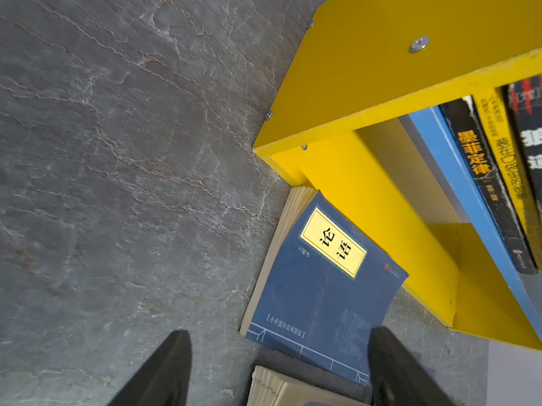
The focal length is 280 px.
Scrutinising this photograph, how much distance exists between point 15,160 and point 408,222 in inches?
17.24

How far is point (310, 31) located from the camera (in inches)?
11.58

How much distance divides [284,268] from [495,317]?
446 millimetres

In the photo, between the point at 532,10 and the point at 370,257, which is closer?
the point at 532,10

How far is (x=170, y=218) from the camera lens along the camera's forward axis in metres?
0.197

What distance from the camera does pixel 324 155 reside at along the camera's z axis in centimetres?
29.5

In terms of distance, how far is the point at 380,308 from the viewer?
0.332 m

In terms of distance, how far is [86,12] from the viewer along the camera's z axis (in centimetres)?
16.8

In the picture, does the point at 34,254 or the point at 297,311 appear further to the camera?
the point at 297,311

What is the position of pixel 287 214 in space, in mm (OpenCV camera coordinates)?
(15, 10, 258)

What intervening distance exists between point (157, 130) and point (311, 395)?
0.725ft

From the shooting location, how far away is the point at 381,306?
1.090ft

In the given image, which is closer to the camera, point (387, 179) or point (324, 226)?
point (324, 226)

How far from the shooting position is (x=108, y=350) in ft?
0.558

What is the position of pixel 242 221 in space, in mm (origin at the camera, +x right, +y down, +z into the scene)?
(-24, 14, 236)

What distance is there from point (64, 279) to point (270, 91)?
0.690 feet

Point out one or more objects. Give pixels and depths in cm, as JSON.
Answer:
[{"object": "navy book", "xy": [324, 287], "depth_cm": 27.6}]

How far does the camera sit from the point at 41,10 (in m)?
0.154
